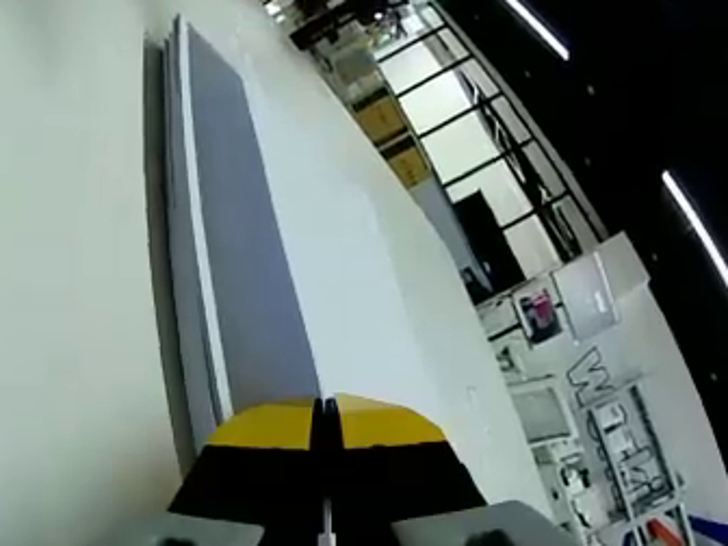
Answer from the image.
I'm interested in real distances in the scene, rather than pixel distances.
1. how far apart the spot at (198, 42) and the spot at (477, 115)
Tell me briefly.
About 5.954 m, straight-line.
2. So how far away from us is the spot at (477, 115) in this picture? Tell me briefly.
Depth: 5.602 m.
3. What is the distance between the camera and the spot at (68, 222)? Tell me briefly.
About 0.101 m.
4. The spot at (72, 252) or the spot at (198, 42): which one is farther away from the camera? Tell me briefly.
Probably the spot at (198, 42).
5. Please compute the straight-line distance between the spot at (18, 397) and the spot at (549, 471). Tell me briefly.
roughly 2.885 m
